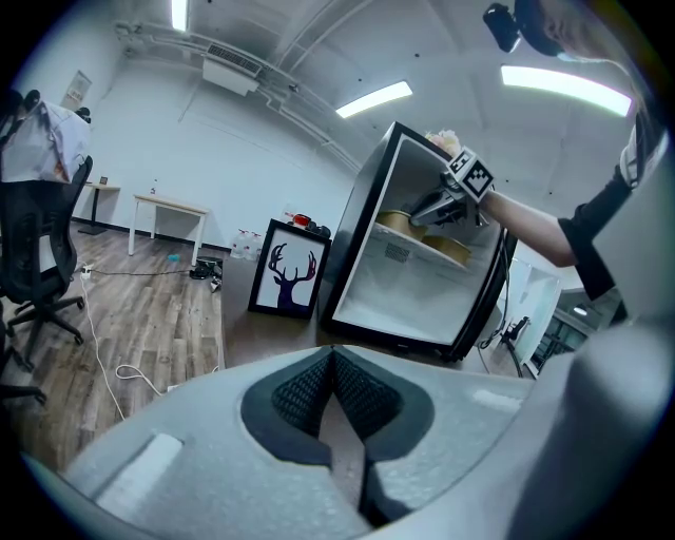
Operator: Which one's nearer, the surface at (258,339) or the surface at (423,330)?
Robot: the surface at (258,339)
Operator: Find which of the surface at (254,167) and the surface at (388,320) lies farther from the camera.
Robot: the surface at (254,167)
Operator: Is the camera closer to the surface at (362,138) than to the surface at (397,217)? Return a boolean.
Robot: false
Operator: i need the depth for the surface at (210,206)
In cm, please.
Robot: 236 centimetres
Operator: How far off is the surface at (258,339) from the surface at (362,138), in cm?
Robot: 426 centimetres
